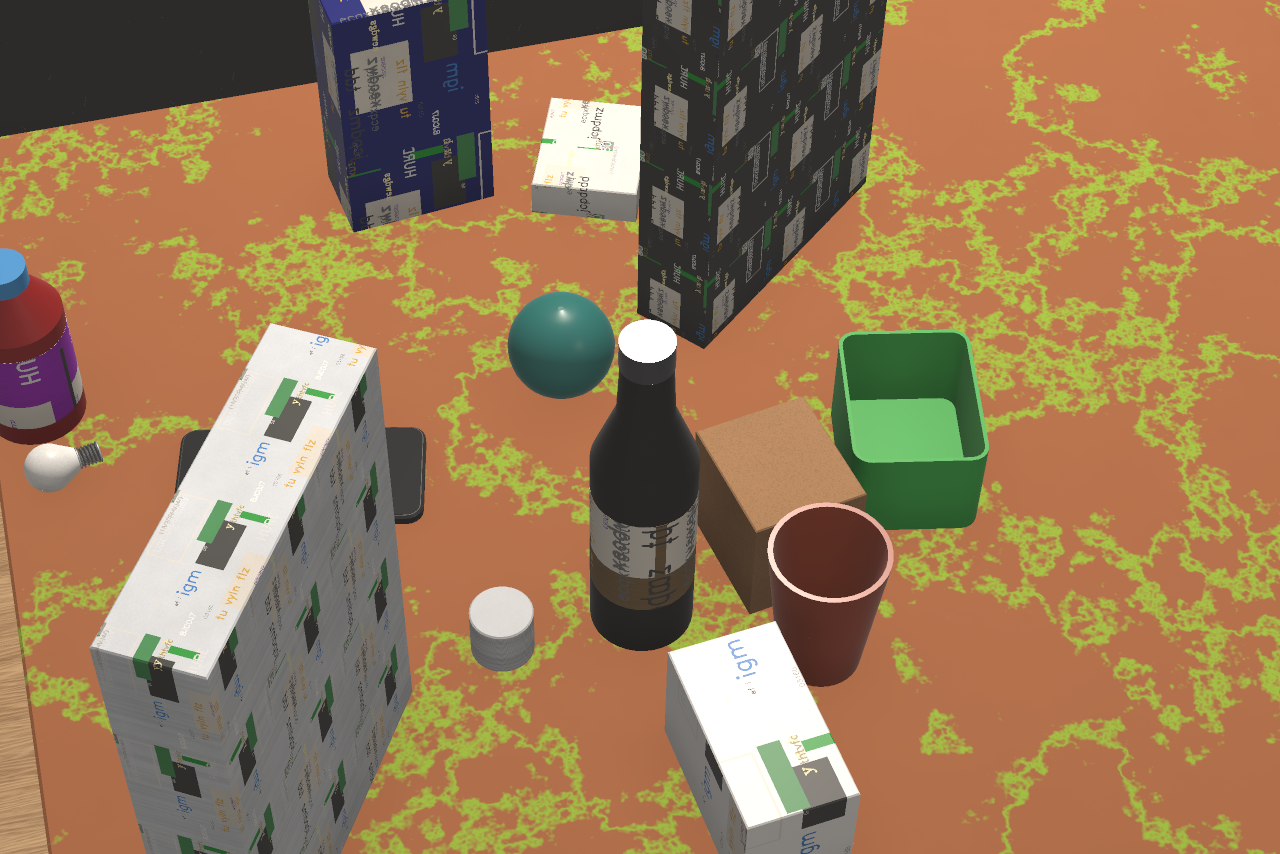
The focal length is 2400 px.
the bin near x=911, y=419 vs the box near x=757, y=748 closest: box
